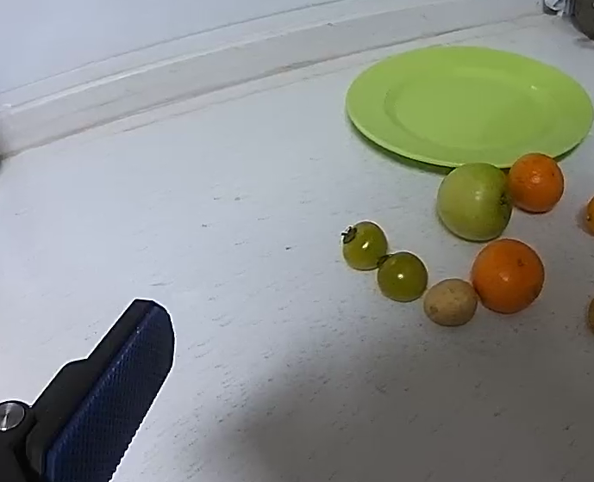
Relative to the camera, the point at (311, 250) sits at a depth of 35.0cm.
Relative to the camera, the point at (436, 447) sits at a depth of 23.7cm.
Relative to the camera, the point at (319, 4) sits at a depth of 54.0cm.
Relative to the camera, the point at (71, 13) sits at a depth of 45.7cm.
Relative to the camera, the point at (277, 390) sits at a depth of 27.6cm.
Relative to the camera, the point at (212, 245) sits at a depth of 36.7cm.
